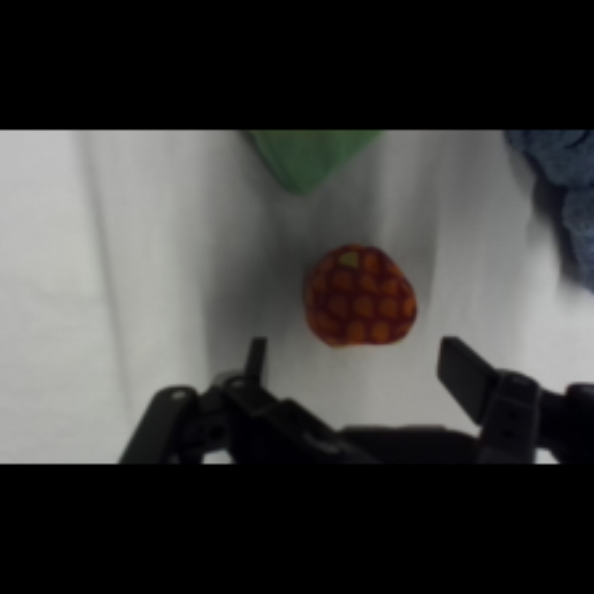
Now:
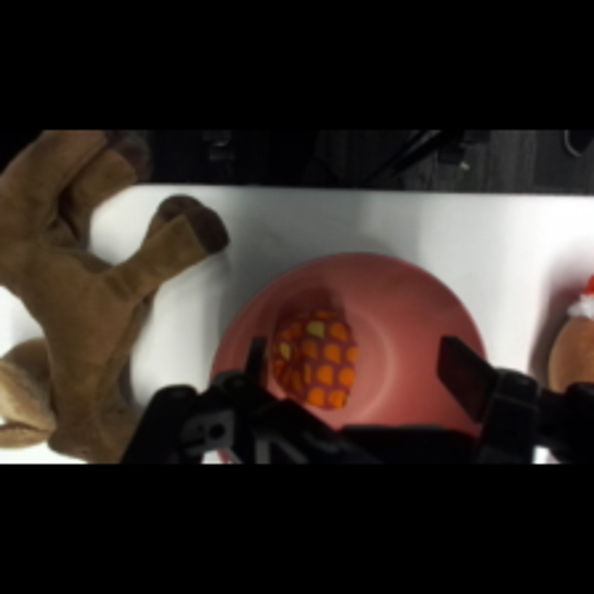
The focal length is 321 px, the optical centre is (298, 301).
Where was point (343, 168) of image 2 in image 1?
out of view
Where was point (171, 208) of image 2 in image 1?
out of view
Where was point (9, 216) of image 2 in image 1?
out of view
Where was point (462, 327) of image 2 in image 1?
out of view
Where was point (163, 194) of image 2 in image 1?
out of view
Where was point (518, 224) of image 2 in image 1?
out of view
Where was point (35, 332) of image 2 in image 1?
out of view
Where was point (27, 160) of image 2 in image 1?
out of view
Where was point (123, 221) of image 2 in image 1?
out of view
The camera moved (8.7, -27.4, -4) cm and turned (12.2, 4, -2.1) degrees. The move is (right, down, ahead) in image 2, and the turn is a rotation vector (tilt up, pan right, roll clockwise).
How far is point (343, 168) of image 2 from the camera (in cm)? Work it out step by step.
Match in image 1: out of view, so can't triangulate
Estimated depth ≈ 101.7 cm
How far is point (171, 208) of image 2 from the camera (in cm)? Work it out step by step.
Match in image 1: out of view, so can't triangulate
Estimated depth ≈ 22.6 cm
